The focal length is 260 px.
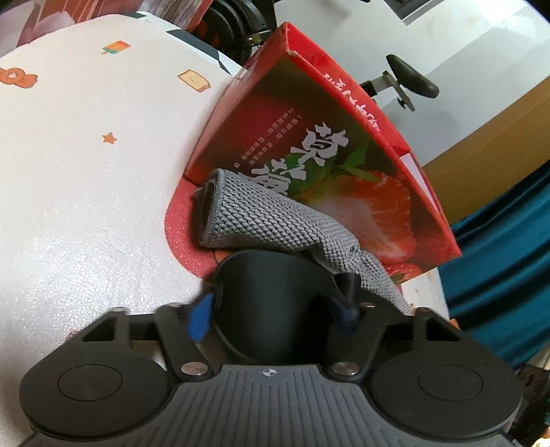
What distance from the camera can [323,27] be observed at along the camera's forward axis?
0.845 meters

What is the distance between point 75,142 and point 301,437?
0.682 feet

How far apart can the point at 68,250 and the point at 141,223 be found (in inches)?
2.11

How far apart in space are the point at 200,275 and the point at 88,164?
0.113 meters

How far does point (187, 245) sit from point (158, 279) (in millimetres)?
35

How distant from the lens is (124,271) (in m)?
0.133

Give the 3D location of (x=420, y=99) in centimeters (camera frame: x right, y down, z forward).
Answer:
(68.8, -61.0, 91.5)

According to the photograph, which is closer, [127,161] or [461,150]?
[127,161]

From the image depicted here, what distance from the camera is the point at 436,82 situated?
0.857 m

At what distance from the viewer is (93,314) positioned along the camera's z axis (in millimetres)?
109

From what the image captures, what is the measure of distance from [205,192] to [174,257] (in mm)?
51

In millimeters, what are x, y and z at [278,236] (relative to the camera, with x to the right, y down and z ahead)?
(6, 3, 173)

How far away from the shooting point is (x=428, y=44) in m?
0.802

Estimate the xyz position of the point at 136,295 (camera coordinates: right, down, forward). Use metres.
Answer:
(-0.078, 0.037, 0.132)

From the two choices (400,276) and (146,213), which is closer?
(146,213)

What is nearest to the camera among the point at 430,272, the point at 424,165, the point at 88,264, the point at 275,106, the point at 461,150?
the point at 88,264

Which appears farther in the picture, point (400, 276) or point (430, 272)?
point (430, 272)

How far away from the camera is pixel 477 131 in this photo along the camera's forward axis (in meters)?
0.605

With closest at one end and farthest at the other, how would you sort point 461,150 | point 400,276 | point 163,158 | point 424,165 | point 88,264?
1. point 88,264
2. point 163,158
3. point 400,276
4. point 461,150
5. point 424,165

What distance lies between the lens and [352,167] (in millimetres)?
177

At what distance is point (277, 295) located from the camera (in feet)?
0.483

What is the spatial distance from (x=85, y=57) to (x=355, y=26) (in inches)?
44.57

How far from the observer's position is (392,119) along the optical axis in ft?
3.386
